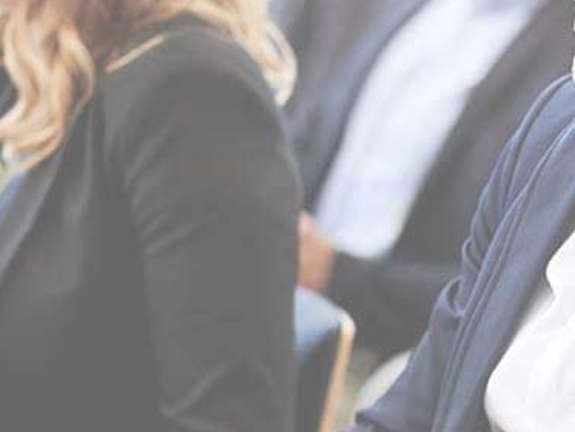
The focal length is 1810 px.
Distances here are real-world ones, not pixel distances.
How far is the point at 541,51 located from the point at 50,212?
1.29 m

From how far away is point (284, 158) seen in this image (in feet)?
5.93

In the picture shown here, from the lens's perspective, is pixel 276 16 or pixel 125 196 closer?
pixel 125 196

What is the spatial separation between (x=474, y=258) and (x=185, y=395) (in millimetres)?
326

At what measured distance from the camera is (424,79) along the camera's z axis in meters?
3.25

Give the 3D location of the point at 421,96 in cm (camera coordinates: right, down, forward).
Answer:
(24, -21, 322)

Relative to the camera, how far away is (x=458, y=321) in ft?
5.30

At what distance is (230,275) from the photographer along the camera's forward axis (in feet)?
5.70

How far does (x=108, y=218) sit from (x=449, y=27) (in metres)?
1.60

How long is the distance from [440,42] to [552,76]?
44 cm

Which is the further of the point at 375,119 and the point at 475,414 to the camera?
the point at 375,119

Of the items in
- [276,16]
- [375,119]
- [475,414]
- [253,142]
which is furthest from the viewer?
[276,16]

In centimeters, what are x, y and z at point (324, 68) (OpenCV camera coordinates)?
(8, -32, 393)

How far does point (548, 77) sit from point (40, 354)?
132 centimetres

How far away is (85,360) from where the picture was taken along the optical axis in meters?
1.82

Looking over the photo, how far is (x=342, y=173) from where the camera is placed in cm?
333

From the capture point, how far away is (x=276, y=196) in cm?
177

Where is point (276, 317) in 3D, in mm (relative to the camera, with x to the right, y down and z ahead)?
(-10, 97, 1757)

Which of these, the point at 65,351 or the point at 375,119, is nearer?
the point at 65,351

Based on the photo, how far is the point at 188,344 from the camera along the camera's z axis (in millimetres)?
1751

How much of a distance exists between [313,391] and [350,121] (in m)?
1.52

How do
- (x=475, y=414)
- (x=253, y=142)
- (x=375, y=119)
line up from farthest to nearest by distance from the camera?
(x=375, y=119) > (x=253, y=142) > (x=475, y=414)

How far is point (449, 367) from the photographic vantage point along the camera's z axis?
61.6 inches
